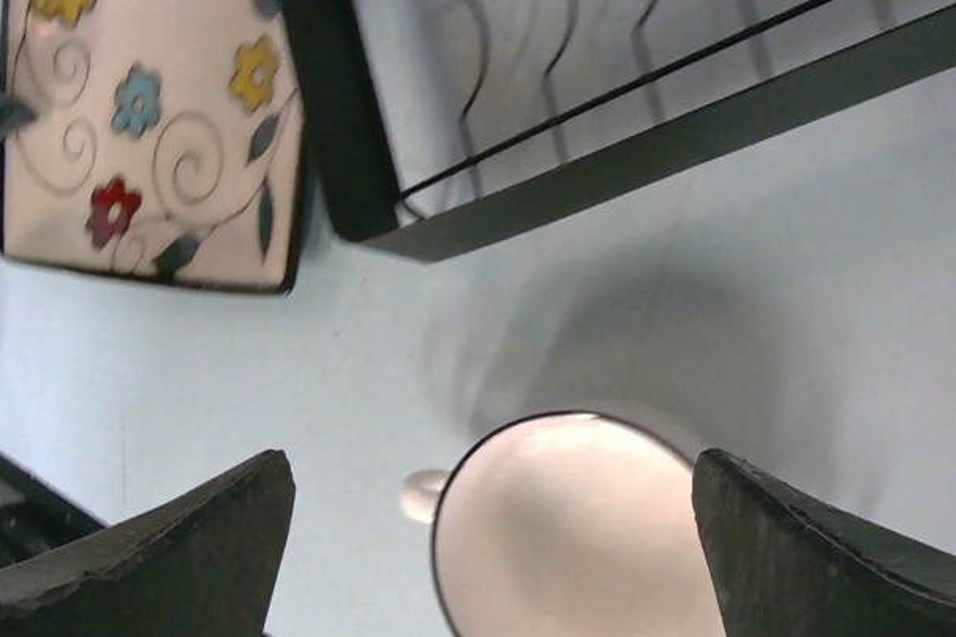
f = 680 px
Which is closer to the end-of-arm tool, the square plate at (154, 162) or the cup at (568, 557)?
the cup
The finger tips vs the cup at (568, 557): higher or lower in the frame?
higher
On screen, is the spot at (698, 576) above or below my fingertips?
below
